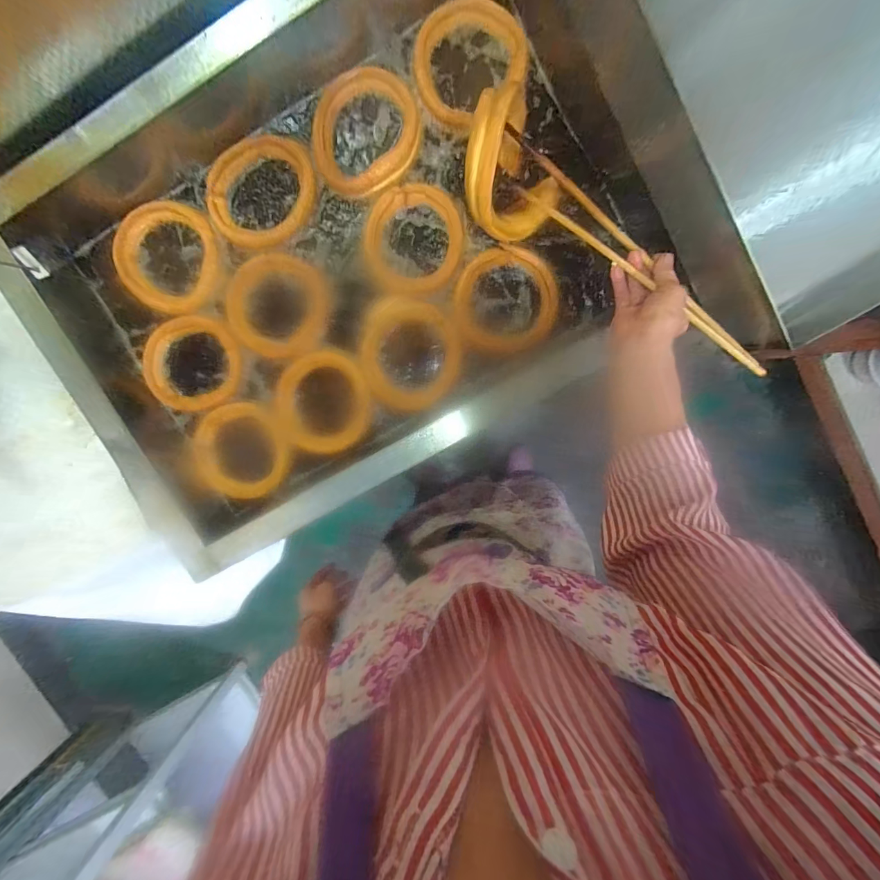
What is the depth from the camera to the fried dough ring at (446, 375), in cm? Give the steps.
Edges: (410, 298), (410, 413)
True size across the view ~ 17.2 cm
Apparent size = 413 - 298 = 115 px
Focal length ~ 390 px
Distance from the camera = focal length * true size / apparent size = 390 * 17.2 / 115 = 58.3 cm
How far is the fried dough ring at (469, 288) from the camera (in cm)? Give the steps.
Edges: (505, 245), (505, 354)
True size across the view ~ 15.9 cm
Apparent size = 354 - 245 = 109 px
Distance from the camera = focal length * true size / apparent size = 390 * 15.9 / 109 = 56.9 cm
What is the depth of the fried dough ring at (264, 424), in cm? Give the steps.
Edges: (187, 451), (291, 451)
True size across the view ~ 16.3 cm
Apparent size = 291 - 187 = 104 px
Distance from the camera = focal length * true size / apparent size = 390 * 16.3 / 104 = 61.1 cm
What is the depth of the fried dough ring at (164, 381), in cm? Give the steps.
Edges: (141, 362), (244, 362)
True size across the view ~ 15.6 cm
Apparent size = 244 - 141 = 103 px
Distance from the camera = focal length * true size / apparent size = 390 * 15.6 / 103 = 59.1 cm
